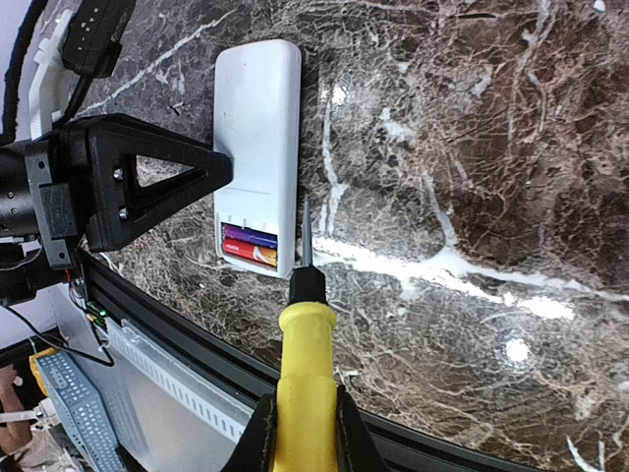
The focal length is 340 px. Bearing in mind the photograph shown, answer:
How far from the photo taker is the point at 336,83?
0.520 feet

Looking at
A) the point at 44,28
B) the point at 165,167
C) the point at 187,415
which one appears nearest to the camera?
the point at 165,167

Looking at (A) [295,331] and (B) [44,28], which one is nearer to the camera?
(A) [295,331]

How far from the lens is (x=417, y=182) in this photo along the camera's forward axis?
0.149 metres

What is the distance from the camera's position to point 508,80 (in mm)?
115

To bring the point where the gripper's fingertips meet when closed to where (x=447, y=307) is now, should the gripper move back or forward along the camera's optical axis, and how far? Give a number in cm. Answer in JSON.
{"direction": "forward", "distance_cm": 6.0}

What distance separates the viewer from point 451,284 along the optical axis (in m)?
0.151

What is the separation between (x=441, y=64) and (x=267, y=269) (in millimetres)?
144

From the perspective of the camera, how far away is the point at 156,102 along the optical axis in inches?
9.39

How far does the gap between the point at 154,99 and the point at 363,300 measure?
0.220 meters

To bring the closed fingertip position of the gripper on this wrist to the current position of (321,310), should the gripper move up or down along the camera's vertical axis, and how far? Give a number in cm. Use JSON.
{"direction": "up", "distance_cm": 2.9}

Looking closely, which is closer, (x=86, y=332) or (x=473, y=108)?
(x=473, y=108)

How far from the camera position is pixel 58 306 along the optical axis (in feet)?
1.850

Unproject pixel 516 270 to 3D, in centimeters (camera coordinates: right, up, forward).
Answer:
(9.6, -1.6, 13.2)

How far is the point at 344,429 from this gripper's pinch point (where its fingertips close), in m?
0.024

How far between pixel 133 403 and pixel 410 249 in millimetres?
488

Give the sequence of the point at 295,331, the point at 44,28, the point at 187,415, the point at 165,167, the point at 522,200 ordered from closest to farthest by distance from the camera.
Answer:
1. the point at 295,331
2. the point at 522,200
3. the point at 165,167
4. the point at 187,415
5. the point at 44,28

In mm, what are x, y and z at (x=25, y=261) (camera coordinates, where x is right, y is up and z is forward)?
(-396, -34, 361)

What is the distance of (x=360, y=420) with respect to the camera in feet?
0.243

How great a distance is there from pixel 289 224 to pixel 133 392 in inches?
16.20

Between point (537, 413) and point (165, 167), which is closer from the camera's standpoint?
point (537, 413)

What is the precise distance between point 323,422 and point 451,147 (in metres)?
0.122

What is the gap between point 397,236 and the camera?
161mm

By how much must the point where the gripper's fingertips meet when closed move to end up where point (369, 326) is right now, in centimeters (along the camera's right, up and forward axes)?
(3.5, 0.2, 8.8)

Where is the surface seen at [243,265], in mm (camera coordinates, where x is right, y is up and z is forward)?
(-38, -17, 204)

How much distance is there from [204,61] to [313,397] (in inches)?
8.40

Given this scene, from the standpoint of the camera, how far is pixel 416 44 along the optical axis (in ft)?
0.435
